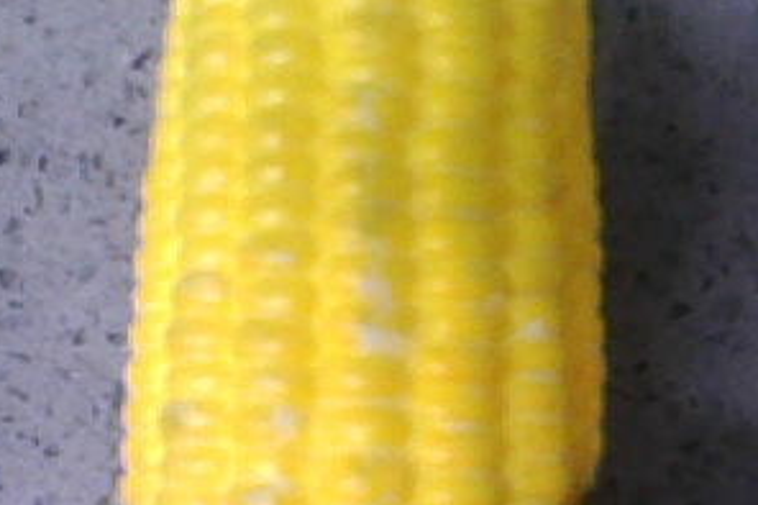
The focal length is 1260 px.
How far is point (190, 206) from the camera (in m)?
0.11
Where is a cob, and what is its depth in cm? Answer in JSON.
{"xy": [364, 375], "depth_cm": 10.3}
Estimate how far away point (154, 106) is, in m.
0.16
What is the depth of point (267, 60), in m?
0.11
